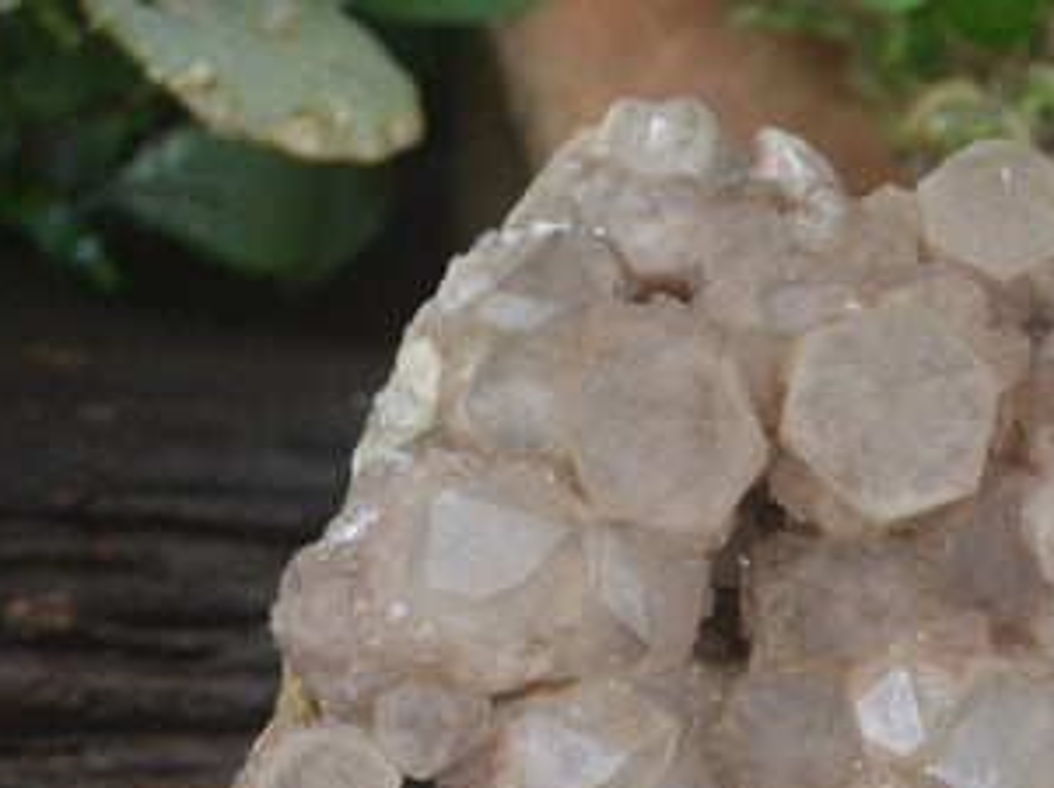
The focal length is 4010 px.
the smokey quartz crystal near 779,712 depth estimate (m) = 0.41
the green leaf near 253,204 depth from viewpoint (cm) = 55
